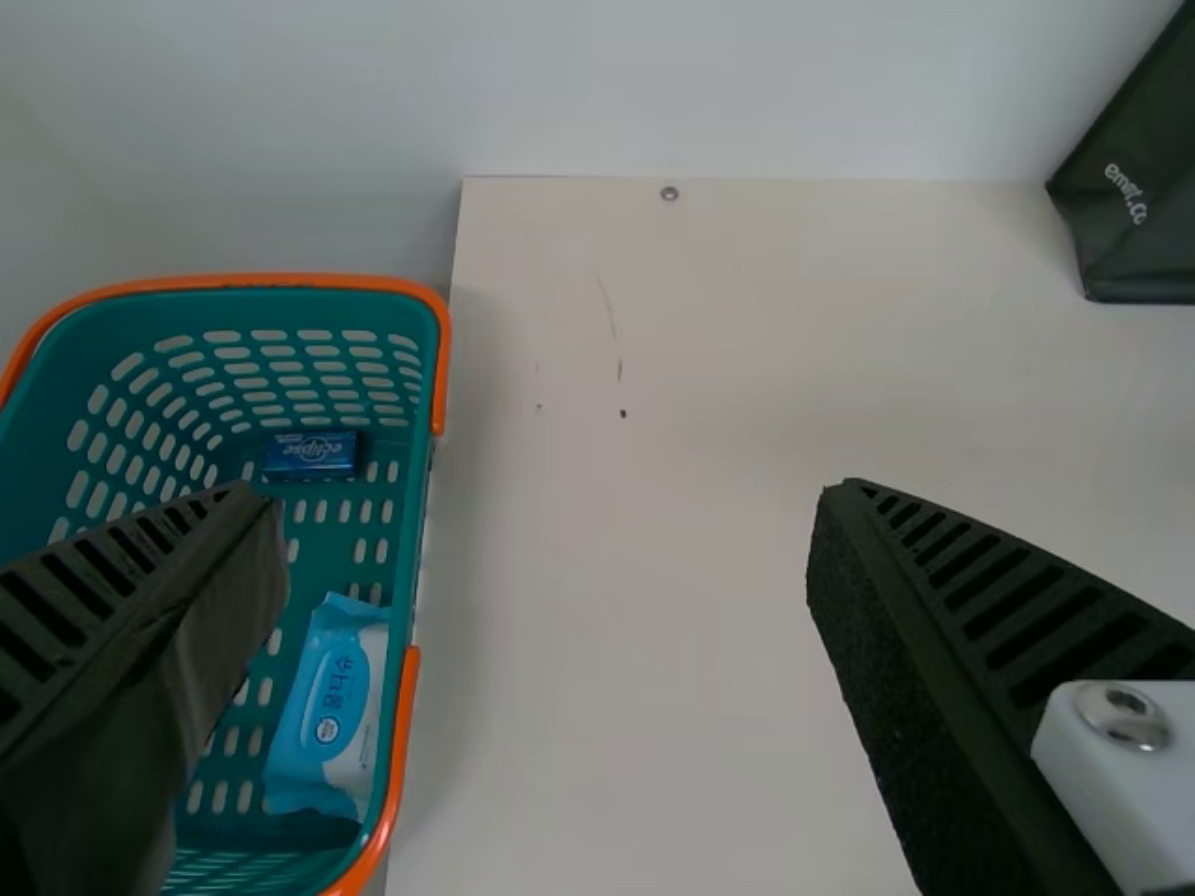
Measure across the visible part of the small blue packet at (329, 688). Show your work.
Real size ≈ 14.5 cm
Edge pixels: (313, 809), (342, 596)
Size in pixels = √((342 − 313)² + (809 − 596)²) = 215 px
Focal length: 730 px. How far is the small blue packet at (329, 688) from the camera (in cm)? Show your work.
Depth = focal length × real size ÷ size in pixels = 730 × 14.5 ÷ 215 = 49.2 cm
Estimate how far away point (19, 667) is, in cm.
7.2
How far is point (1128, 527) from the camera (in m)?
0.468
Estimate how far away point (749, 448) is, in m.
0.491
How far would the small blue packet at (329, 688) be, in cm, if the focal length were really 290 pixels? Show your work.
Depth = focal length × real size ÷ size in pixels = 290 × 14.5 ÷ 215 = 19.6 cm
